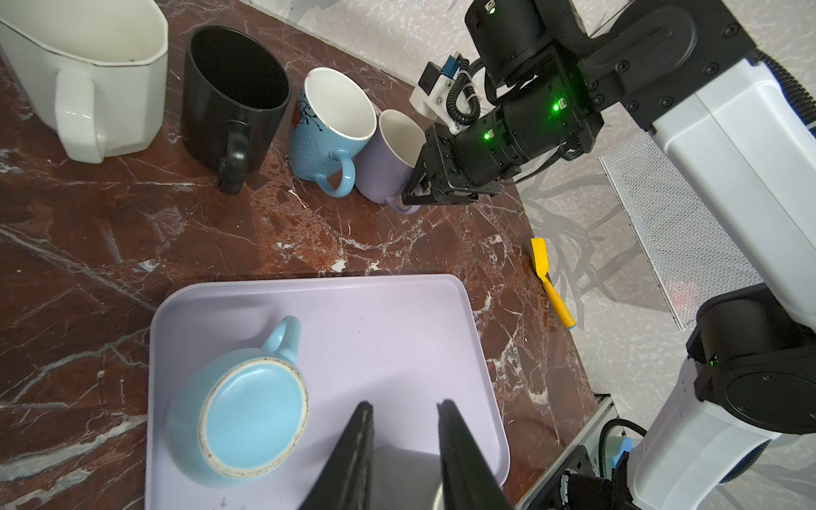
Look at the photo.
What is the two-direction offset between the gripper axis and the handle at (75, 94)? Reply in plain English.
Shift 187 mm left and 91 mm up.
Based on this wrist cam shot, is the tray at (389, 337) left of where the TCP is now? Write 1 for yes and 0 for no.
1
How far left or right of the fingertips is the light blue mug at (239, 408)? Reply in plain English.
Around 91 mm left.
Is the pointing axis of your fingers within 20 mm of the purple mug at (386, 158)? Write 1 for yes and 0 for no.
0
If the end effector travels 100 mm straight along where it's pointed, does it stop short of the tray at (389, 337)? Write 1 for yes and 0 for no.
1
